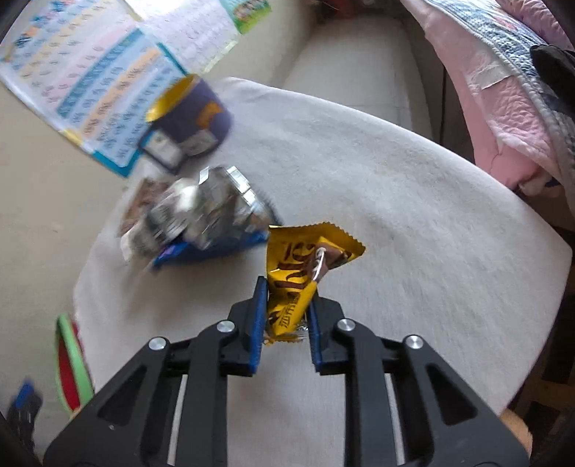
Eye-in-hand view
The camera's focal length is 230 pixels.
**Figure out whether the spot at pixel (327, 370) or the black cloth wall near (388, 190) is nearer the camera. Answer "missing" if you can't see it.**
missing

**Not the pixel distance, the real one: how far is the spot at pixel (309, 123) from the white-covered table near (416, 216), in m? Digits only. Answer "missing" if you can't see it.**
0.139

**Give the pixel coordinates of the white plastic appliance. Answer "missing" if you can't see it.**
missing

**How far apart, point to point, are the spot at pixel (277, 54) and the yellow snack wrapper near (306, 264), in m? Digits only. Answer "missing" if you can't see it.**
1.251

